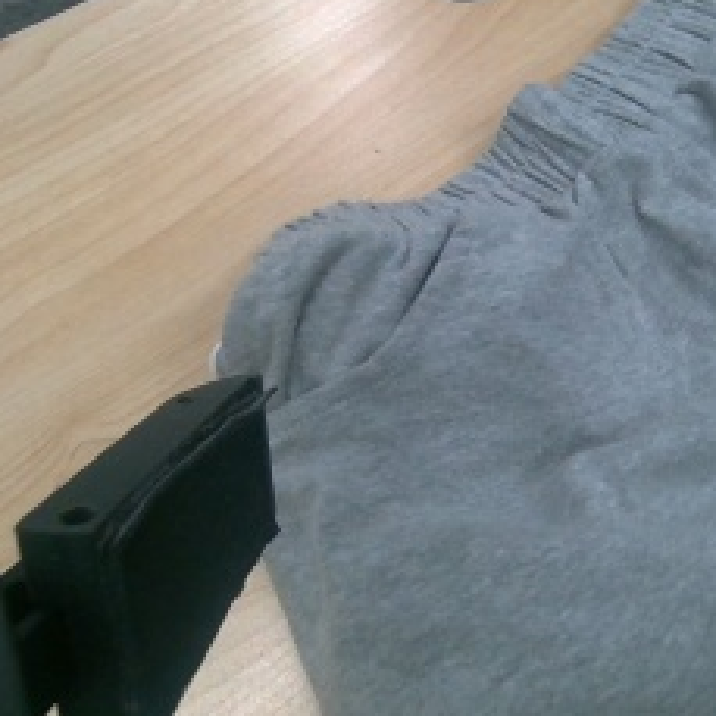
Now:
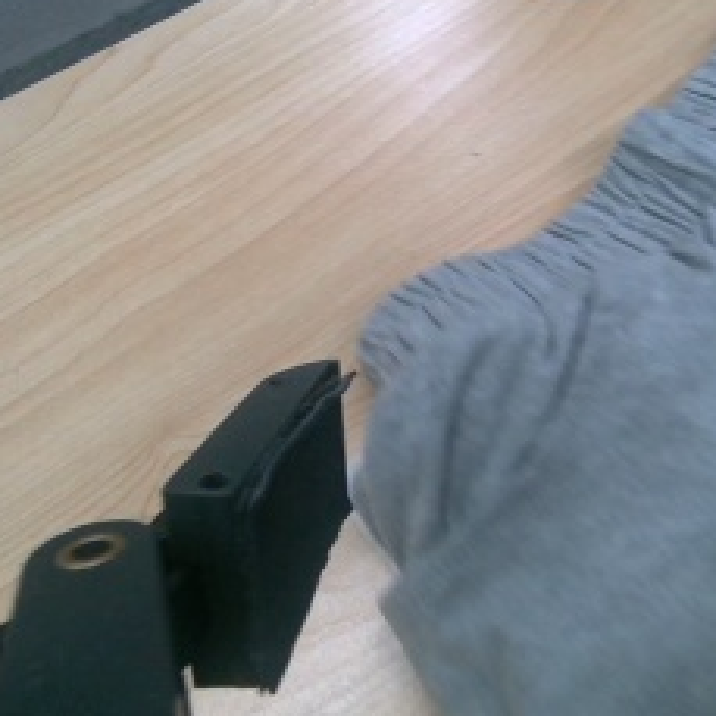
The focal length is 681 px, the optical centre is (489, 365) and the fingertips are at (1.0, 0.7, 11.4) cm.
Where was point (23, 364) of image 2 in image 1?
out of view
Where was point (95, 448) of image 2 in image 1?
out of view
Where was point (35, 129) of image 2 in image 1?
out of view
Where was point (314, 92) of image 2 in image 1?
[217, 89]
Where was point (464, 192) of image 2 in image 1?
[366, 186]
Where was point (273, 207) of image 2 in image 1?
[177, 202]
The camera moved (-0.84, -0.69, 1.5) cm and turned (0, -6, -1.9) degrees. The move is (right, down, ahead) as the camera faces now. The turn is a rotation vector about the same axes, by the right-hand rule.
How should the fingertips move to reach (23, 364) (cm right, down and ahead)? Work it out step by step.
Same point in image 1: out of view, so can't triangulate
Depth ≈ 21.3 cm
Right of the camera ≈ -14.8 cm
Down from the camera ≈ 0.0 cm
Offset = (right, down, depth) − fingertips = (-14.8, 0.0, 21.3) − (1.0, 0.7, 11.4) = (-15.8, -0.7, 9.9) cm
Would closing now pinch that exact spot? no
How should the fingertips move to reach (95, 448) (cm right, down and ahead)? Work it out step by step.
Same point in image 1: out of view, so can't triangulate
Depth ≈ 20.1 cm
Right of the camera ≈ -11.8 cm
Down from the camera ≈ 2.5 cm
Offset = (right, down, depth) − fingertips = (-11.8, 2.5, 20.1) − (1.0, 0.7, 11.4) = (-12.8, 1.8, 8.7) cm
Would closing now pinch that exact spot? no
